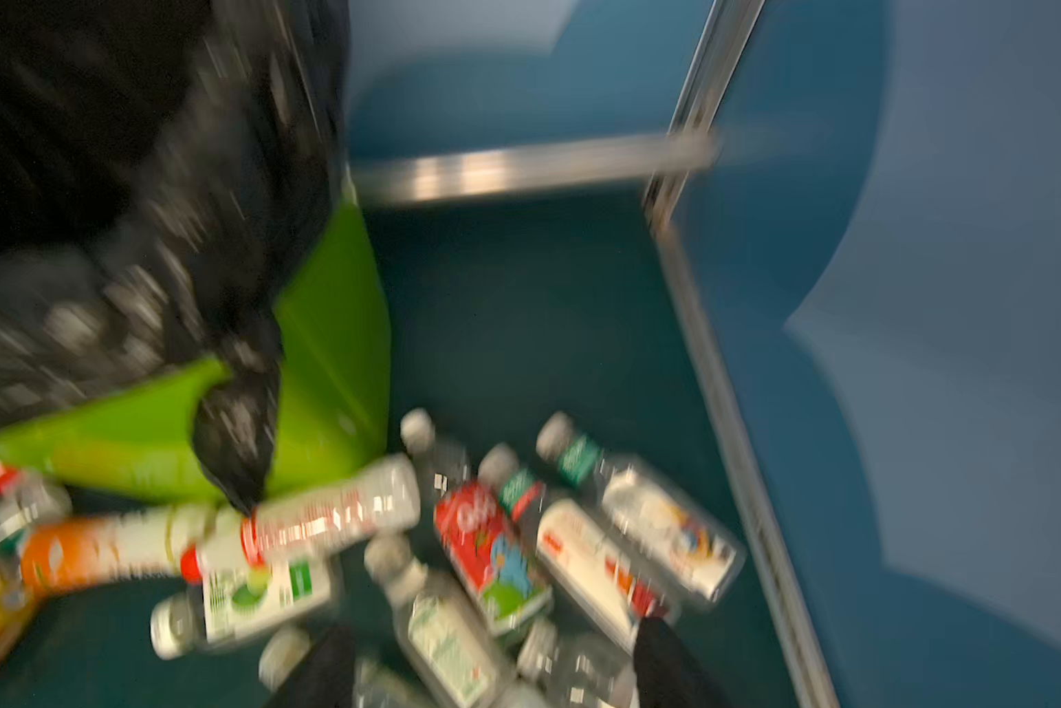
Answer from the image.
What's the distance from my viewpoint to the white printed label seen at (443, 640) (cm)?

37.3

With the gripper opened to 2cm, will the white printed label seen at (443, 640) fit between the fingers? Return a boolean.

False

